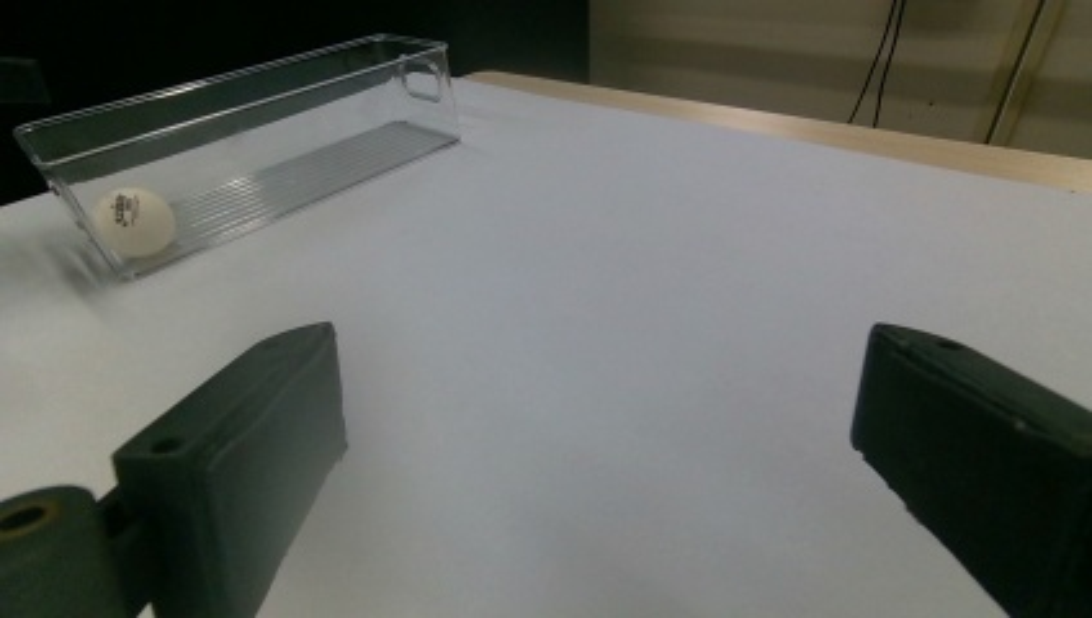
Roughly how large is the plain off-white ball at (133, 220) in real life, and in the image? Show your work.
Real size: about 3.8 cm
Opposite edges: (133, 189), (133, 256)
Size in pixels = 256 - 189 = 67 px
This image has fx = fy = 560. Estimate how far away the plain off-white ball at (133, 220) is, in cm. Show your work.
Depth = focal length * real size / size in pixels = 560 * 3.8 / 67 = 31.8 cm
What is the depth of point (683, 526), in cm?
16.7
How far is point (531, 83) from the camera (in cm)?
63.6
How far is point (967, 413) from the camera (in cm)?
6.7
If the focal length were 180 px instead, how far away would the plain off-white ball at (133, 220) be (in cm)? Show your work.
Depth = focal length * real size / size in pixels = 180 * 3.8 / 67 = 10.2 cm
